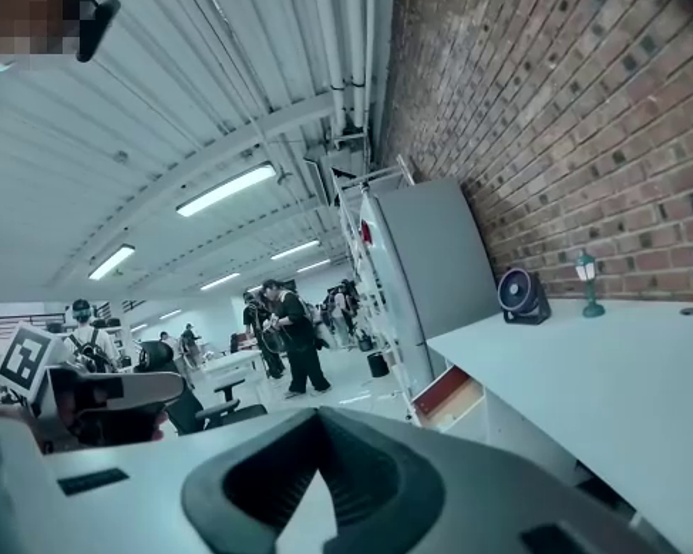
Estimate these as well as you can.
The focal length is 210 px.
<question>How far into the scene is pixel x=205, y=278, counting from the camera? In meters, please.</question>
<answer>roughly 3.58 m</answer>
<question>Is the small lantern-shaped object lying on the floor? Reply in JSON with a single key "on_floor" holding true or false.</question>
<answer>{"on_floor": false}</answer>
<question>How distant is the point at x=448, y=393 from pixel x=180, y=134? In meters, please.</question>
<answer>roughly 2.74 m</answer>
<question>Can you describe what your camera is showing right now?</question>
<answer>My camera shows a tilted, wide-angle view of a large bright room with a brick wall, a white table holding a small fan and a lantern-shaped object, a tall grey refrigerator-like cabinet, and several people standing in the background.</answer>
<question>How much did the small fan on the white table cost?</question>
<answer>Can't tell from the photo.</answer>
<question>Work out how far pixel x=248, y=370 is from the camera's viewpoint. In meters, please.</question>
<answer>roughly 1.78 m</answer>
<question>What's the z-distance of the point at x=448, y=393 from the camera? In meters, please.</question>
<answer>roughly 0.82 m</answer>
